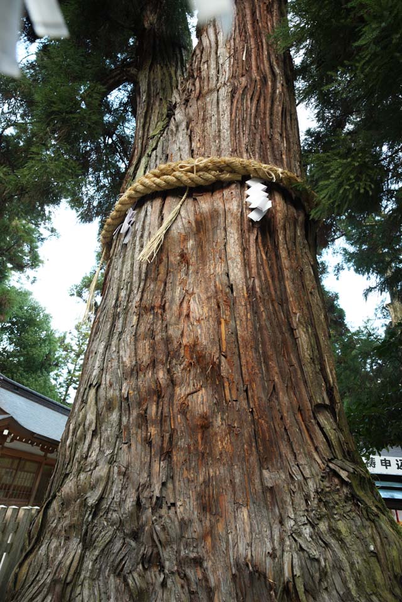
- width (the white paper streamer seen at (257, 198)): 16.4 centimetres
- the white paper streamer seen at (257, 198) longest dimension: 30.7 centimetres
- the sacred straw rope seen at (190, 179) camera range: 351.4 centimetres
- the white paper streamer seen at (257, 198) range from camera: 340.8 centimetres
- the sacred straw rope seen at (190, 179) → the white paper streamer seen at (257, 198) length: 51.1 centimetres
